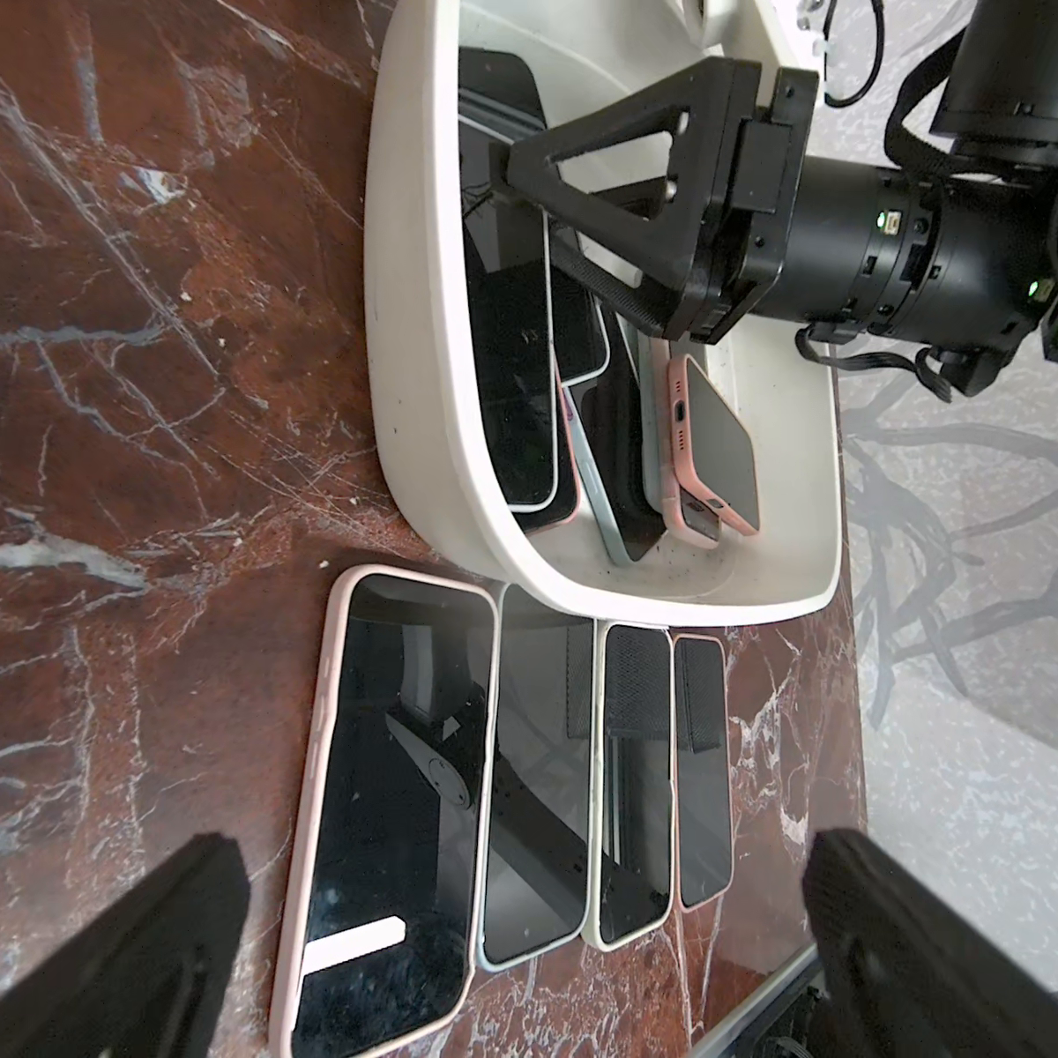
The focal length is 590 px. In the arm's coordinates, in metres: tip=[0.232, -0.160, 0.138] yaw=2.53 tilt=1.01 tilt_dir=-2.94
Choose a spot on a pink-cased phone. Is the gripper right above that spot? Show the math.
Pink-cased phone: pixel (301, 872)
Spot straight below the gripper: (211, 764)
Offset right in the image ≈ 0.027 m
Offset up in the image ≈ -0.033 m
Image right, in the arm's axes = (cos(yaw), sin(yaw)) = (cos(2.53), sin(2.53)) = (-0.819, 0.574)
Image up, in the arm's axes = (-sin(yaw), cos(yaw)) = (-0.574, -0.819)
Move = offset right · image right + offset up · image up = 0.027 · (-0.819, 0.574) + (-0.033) · (-0.574, -0.819) = (-0.003, 0.043) m
Goal = tip + move = (0.232, -0.160) + (-0.003, 0.043) = (0.229, -0.117) m
Length of the move = √((-0.003)² + 0.043²) = 0.043 m
Lined up (within 0.02 m)? 0.043 ≥ 0.02, so no
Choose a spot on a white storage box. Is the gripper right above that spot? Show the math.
White storage box: pixel (594, 49)
Spot straight below the gripper: (211, 764)
Offset right in the image ≈ 0.136 m
Offset up in the image ≈ 0.314 m
Image right, in the arm's axes = (cos(yaw), sin(yaw)) = (cos(2.53), sin(2.53)) = (-0.819, 0.574)
Image up, in the arm's axes = (-sin(yaw), cos(yaw)) = (-0.574, -0.819)
Move = offset right · image right + offset up · image up = 0.136 · (-0.819, 0.574) + 0.314 · (-0.574, -0.819) = (-0.292, -0.179) m
Goal = tip + move = (0.232, -0.160) + (-0.292, -0.179) = (-0.060, -0.339) m
Length of the move = √((-0.292)² + (-0.179)²) = 0.342 m
Lined up (within 0.02 m)? 0.342 ≥ 0.02, so no
